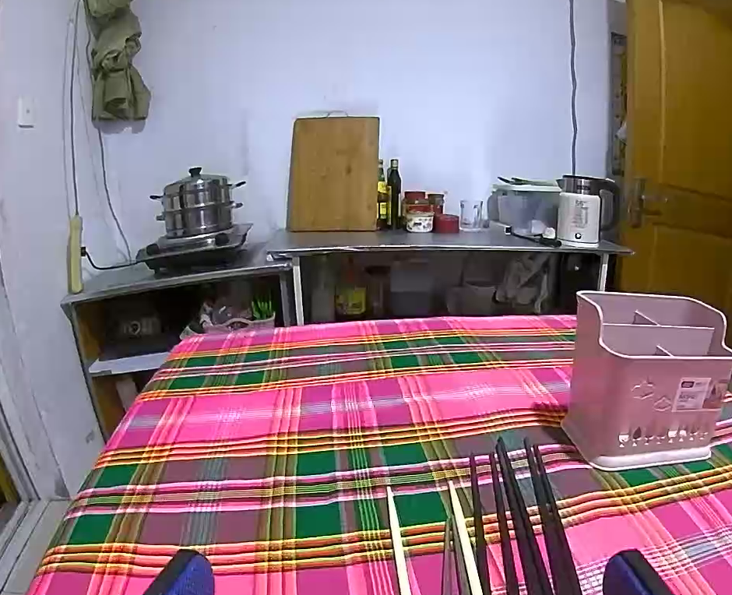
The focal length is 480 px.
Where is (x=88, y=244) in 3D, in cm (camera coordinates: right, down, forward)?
(-94.7, -23.4, 145.2)

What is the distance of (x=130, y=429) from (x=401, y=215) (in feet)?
4.738

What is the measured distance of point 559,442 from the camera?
1.346ft

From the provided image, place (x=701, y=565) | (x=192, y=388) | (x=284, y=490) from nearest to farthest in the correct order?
(x=701, y=565), (x=284, y=490), (x=192, y=388)

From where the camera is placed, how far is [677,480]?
13.32 inches

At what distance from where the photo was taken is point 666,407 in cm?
35.5

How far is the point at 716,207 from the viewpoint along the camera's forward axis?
1562 mm

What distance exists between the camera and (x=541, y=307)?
1.824 meters

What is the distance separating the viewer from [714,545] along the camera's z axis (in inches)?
10.07

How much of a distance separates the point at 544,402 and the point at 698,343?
0.183 m

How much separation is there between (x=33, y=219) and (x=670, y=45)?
2.174 m

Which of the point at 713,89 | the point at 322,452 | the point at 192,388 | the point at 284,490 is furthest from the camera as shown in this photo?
the point at 713,89

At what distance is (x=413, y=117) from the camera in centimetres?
176.3

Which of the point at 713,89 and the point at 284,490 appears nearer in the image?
the point at 284,490

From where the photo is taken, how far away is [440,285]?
1.793 meters

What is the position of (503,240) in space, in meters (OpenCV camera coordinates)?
(0.446, -0.202, 1.542)

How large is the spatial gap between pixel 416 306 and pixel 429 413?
1.328 meters

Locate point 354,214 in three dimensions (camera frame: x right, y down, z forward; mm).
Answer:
(-44, -307, 1748)

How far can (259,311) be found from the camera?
1431 mm

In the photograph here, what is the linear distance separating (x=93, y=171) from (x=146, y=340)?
65.5cm

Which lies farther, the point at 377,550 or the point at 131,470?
the point at 131,470

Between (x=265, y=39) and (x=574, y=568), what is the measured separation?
1.901m
